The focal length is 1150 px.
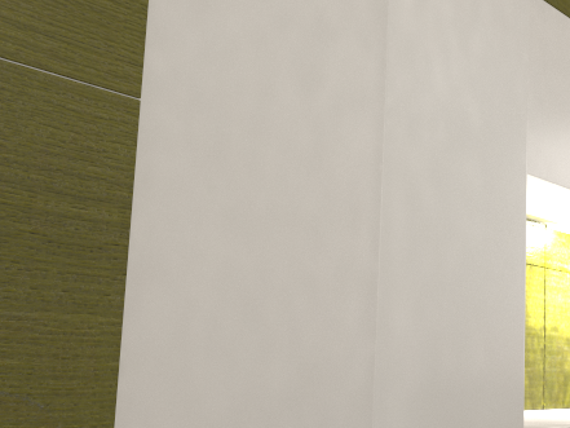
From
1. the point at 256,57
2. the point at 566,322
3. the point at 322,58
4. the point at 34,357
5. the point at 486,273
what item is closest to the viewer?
the point at 34,357

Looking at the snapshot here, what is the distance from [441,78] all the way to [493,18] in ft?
0.83

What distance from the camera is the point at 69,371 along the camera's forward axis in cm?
127

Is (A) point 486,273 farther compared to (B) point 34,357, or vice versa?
(A) point 486,273

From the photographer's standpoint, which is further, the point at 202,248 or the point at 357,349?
the point at 357,349

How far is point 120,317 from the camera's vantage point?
1333 millimetres

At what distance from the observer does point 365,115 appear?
1.76 m

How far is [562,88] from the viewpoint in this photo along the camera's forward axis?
8.91 feet

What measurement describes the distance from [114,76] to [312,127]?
15.3 inches

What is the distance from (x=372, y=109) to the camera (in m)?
1.77

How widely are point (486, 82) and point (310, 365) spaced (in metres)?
0.74

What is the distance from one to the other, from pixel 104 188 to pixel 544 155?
1.53 meters

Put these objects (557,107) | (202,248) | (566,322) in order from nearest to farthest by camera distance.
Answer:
(202,248) < (557,107) < (566,322)

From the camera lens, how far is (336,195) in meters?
1.69

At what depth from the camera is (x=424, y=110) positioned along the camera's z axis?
6.27 feet

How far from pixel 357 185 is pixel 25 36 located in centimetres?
64

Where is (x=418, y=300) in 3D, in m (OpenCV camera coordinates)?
(0.22, 0.14, 1.87)

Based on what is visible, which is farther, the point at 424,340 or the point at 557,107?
the point at 557,107

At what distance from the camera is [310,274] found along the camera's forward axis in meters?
1.63

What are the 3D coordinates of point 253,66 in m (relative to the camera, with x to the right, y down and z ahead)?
(-0.04, -0.20, 1.54)

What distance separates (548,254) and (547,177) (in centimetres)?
83

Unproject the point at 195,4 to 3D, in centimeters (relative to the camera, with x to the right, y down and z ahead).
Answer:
(-11, -26, 145)

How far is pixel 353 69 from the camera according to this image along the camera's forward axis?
174 cm
